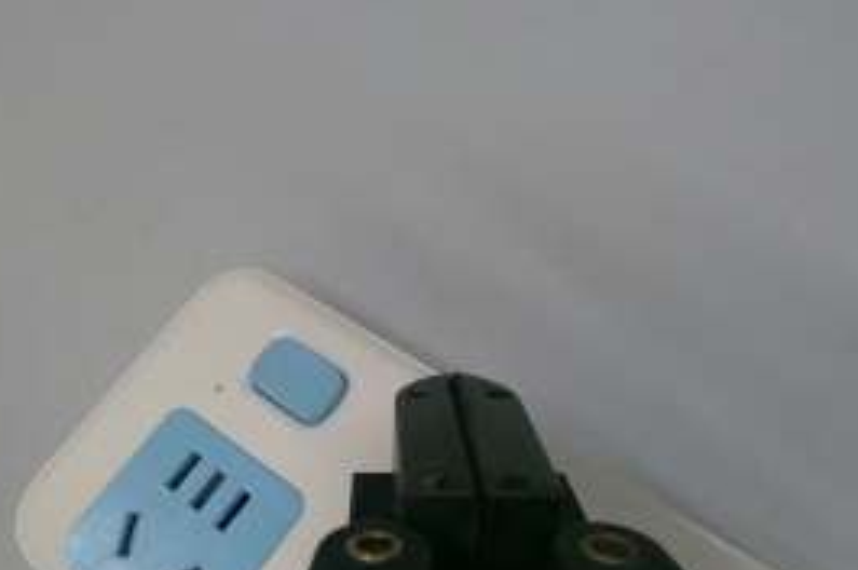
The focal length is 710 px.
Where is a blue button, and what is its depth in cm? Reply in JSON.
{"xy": [296, 377], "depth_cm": 12.9}
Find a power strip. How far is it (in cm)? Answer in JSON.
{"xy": [186, 500], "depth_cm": 12.4}
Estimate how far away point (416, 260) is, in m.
0.170
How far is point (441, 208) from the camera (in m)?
0.175
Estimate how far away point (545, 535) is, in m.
0.074
